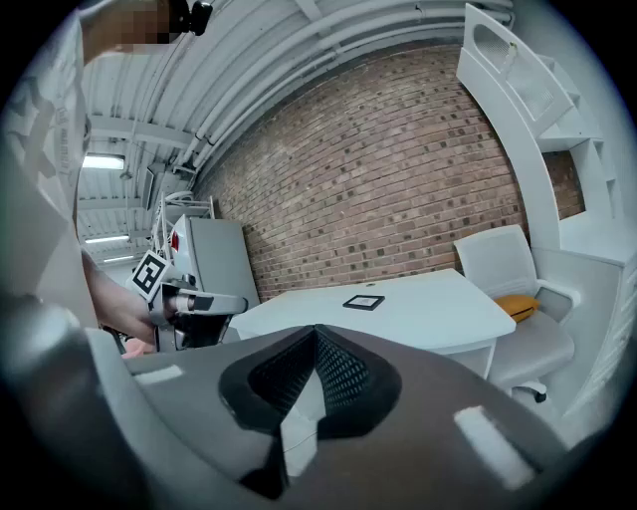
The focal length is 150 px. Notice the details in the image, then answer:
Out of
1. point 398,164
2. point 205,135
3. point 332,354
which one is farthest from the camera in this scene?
point 205,135

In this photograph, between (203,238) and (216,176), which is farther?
(216,176)

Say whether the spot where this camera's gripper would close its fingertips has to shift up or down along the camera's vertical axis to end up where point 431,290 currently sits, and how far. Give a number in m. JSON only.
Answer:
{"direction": "down", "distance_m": 0.101}

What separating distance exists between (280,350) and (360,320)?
49.5 cm

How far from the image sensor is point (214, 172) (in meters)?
1.687

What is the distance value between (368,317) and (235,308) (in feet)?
1.485

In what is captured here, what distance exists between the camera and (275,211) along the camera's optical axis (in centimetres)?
123.7

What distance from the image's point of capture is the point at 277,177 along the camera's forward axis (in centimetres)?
118.3

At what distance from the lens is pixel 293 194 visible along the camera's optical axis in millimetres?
1129

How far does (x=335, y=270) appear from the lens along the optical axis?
1044mm

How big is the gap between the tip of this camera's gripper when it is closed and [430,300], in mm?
556

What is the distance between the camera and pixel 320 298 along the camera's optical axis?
2.825ft

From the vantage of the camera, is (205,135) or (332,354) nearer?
(332,354)

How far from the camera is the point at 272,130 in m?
1.151

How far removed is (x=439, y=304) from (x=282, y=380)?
1.829 feet

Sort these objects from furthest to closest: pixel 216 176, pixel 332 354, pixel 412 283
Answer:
pixel 216 176 > pixel 412 283 > pixel 332 354

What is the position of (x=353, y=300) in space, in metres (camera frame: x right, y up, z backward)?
(0.167, -0.220, -0.674)

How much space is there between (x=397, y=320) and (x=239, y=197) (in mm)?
1711

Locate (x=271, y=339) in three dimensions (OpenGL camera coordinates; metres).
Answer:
(-0.028, -0.052, -0.082)

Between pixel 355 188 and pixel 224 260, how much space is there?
1.178 m

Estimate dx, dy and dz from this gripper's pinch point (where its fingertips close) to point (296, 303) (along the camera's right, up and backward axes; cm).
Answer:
(-12.5, -24.9, -76.8)

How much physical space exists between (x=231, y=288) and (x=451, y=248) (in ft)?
5.284

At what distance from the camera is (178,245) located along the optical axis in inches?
40.25

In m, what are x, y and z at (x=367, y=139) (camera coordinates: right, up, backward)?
(0.321, 0.733, -0.811)

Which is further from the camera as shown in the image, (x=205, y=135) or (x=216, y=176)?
(x=216, y=176)

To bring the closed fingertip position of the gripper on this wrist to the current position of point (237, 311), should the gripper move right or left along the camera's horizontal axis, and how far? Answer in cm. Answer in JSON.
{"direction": "left", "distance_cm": 11.2}

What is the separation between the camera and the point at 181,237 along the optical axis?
959 mm
